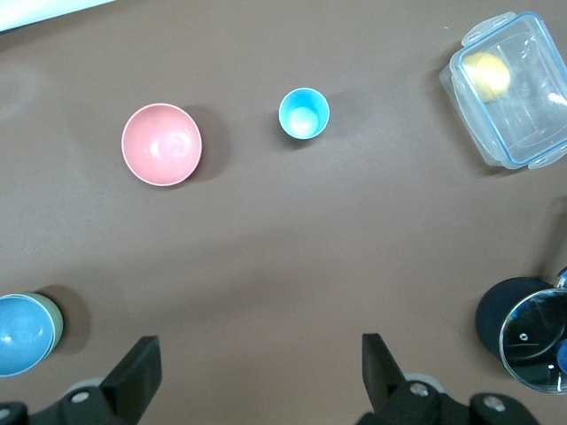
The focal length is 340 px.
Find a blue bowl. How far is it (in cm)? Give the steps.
Position in the image: (304, 110)
Opposite edges: (279, 113), (329, 113)
Size in pixels = 329 − 279 = 50 px
Physical size ≈ 8.1 cm
Depth = focal length × physical size ÷ size in pixels = 340 × 8.1 ÷ 50 = 55.1 cm
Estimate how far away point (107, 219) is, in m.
0.63
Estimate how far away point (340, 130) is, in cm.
59.4
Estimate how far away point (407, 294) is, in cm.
61.5
